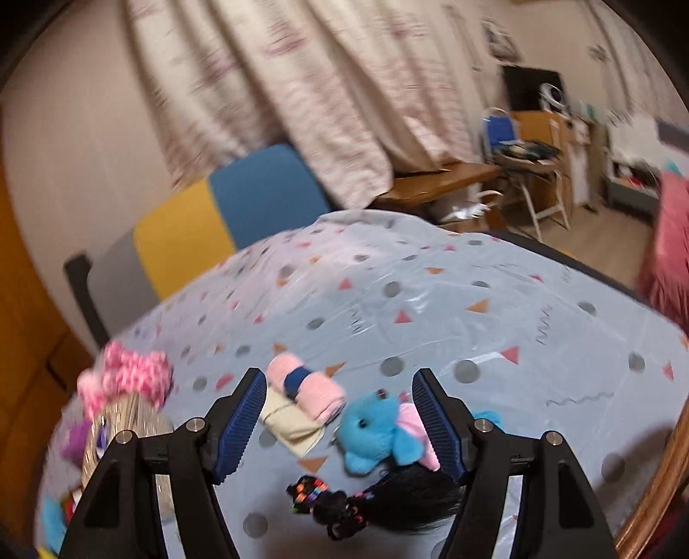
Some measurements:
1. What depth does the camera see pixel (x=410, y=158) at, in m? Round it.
0.96 meters.
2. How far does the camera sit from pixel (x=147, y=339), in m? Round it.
0.60 meters.
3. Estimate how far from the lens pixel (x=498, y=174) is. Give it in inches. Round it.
33 inches.
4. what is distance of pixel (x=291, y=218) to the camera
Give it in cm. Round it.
92 centimeters.
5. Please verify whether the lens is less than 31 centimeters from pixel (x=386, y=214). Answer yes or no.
No.
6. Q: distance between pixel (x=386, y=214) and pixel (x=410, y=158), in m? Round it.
0.47 meters.
